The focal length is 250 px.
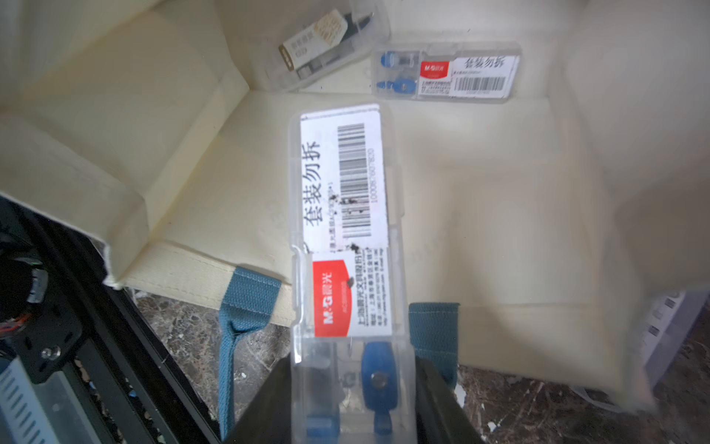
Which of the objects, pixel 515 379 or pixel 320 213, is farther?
pixel 515 379

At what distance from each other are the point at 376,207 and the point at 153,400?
302 millimetres

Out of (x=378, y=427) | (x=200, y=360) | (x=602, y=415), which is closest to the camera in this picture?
(x=378, y=427)

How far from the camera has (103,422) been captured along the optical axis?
0.799 ft

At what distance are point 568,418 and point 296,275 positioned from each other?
9.36 inches

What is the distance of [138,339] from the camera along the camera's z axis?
0.859 feet

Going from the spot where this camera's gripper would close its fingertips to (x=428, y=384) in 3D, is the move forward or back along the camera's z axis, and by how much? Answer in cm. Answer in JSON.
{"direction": "back", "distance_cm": 1.8}

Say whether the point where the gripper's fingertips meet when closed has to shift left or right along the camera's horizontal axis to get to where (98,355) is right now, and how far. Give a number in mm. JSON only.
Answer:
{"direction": "left", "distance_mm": 267}

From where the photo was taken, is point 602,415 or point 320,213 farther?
point 602,415

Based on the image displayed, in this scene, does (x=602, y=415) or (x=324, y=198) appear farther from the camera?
(x=602, y=415)

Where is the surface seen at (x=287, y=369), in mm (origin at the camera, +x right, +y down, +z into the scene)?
(-22, 44, 84)

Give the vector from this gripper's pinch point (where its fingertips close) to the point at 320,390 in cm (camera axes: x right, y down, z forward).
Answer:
(-1.1, -0.2, -1.6)

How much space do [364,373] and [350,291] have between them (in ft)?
0.080

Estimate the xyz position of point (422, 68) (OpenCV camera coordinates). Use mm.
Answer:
(54, -114, 190)

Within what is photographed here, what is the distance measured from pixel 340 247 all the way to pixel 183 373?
0.852 feet

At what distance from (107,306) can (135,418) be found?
11.4 cm

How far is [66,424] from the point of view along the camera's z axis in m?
0.247

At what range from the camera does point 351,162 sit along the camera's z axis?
9.1cm

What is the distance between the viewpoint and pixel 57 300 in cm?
27.6

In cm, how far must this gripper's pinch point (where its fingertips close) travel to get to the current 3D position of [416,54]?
20.2

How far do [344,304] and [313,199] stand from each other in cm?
3.6

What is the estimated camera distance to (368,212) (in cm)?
8.9

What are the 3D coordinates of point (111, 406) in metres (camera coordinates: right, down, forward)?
(-0.238, 0.164, 0.246)

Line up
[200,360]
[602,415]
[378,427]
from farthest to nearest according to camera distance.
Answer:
1. [200,360]
2. [602,415]
3. [378,427]

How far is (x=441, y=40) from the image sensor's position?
183 mm

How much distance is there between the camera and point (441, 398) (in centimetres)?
7.1

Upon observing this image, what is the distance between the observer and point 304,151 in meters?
0.092
